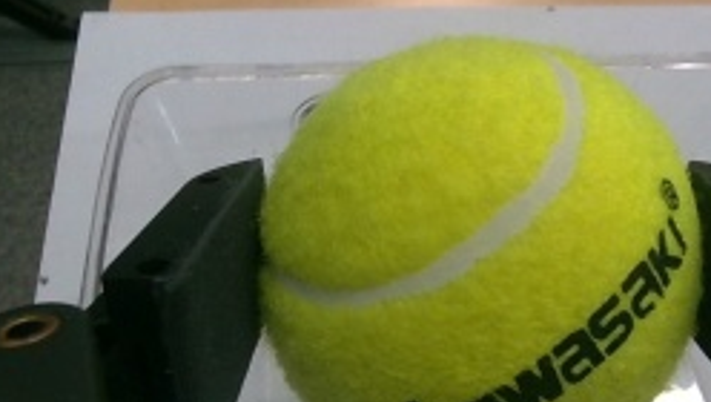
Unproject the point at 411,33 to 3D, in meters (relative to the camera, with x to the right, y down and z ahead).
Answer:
(0.025, -0.073, 0.278)

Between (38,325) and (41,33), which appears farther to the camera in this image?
(41,33)

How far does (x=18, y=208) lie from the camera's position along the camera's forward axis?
1037mm

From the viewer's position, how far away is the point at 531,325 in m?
0.077

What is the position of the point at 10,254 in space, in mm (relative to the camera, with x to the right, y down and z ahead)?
(-509, 82, 988)

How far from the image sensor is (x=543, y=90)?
0.085 meters

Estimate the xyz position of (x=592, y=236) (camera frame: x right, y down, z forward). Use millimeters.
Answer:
(31, 5, 78)

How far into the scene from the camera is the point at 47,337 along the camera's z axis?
0.076 metres

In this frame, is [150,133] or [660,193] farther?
[150,133]

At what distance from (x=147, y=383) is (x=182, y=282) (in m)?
0.015

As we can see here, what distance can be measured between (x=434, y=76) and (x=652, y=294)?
4.3cm

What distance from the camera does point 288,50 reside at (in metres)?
0.270

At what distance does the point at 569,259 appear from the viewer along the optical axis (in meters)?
0.077

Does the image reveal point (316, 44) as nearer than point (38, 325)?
No

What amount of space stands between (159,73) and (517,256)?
10.4 cm

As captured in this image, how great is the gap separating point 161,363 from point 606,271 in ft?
0.190

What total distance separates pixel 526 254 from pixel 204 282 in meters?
0.042

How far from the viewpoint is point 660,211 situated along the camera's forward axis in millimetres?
83

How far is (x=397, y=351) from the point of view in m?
0.083

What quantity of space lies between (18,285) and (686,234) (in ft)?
3.367

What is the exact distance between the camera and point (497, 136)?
0.081 m

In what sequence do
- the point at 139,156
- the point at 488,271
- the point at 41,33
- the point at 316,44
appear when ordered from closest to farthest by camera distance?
the point at 488,271, the point at 139,156, the point at 316,44, the point at 41,33

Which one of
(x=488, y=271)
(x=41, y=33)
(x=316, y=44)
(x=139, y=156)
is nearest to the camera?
(x=488, y=271)
